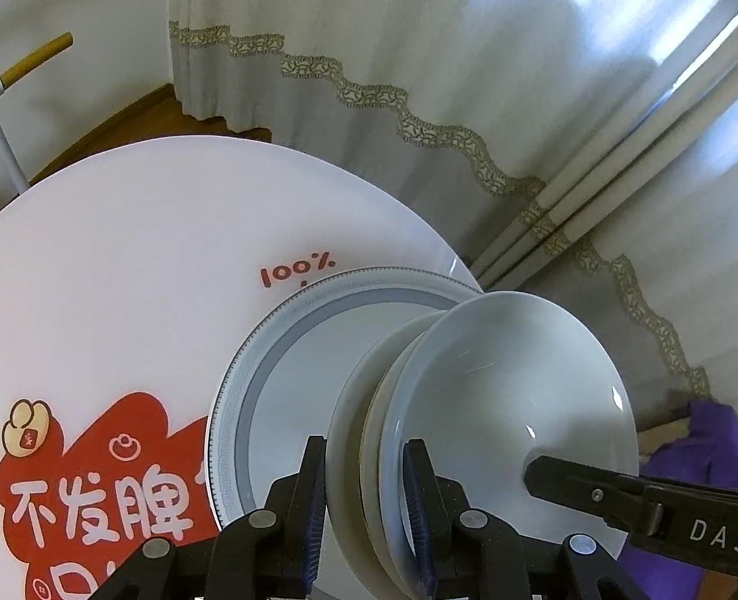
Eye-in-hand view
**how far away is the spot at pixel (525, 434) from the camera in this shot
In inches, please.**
6.5 in

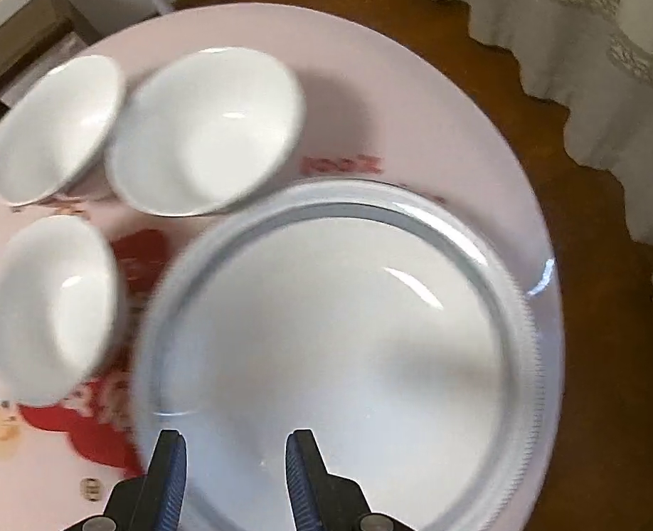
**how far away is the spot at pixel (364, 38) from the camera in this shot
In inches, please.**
11.8 in

